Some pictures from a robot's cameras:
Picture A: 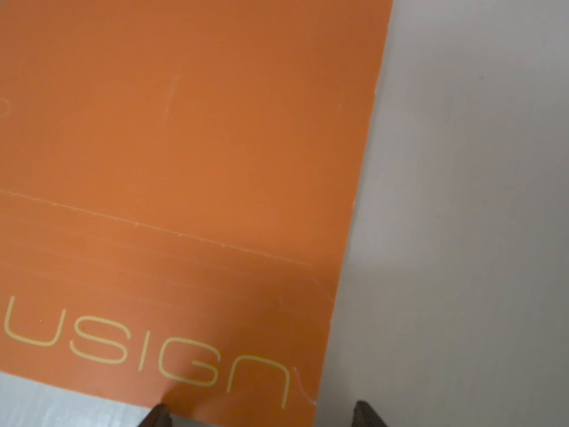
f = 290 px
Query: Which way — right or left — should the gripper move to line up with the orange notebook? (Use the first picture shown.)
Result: left
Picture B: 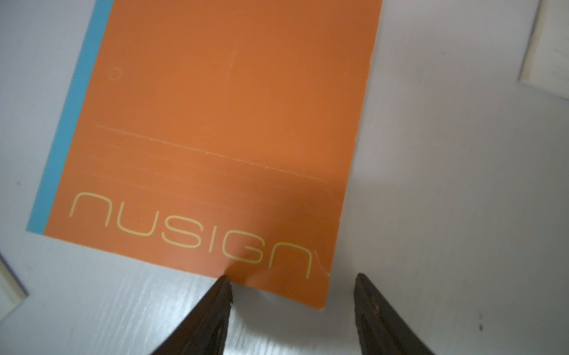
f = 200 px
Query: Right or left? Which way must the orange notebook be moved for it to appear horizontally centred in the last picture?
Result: right
